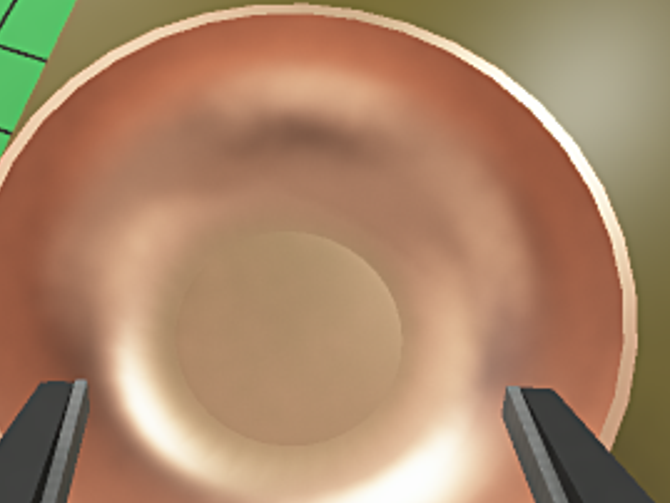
The distance from the camera to the bowl at x=297, y=312 is 10 in.
The straight-line distance between the spot at pixel x=150, y=382 and the spot at pixel x=541, y=322 is 4 in.
The image puts the spot at pixel x=255, y=105 at a depth of 10 in.
The range from the camera to the spot at pixel x=541, y=322 is 9 in.
The spot at pixel x=399, y=384 appears at a camera distance of 10 in.
The spot at pixel x=150, y=382 has a depth from the camera of 9 in.
